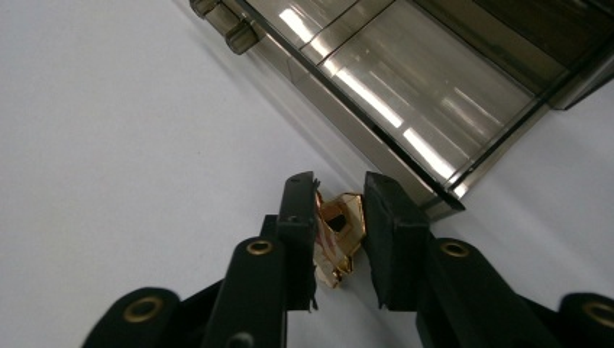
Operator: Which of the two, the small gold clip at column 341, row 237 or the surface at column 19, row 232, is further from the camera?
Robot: The surface at column 19, row 232
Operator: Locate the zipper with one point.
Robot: No zipper visible
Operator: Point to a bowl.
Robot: Not found
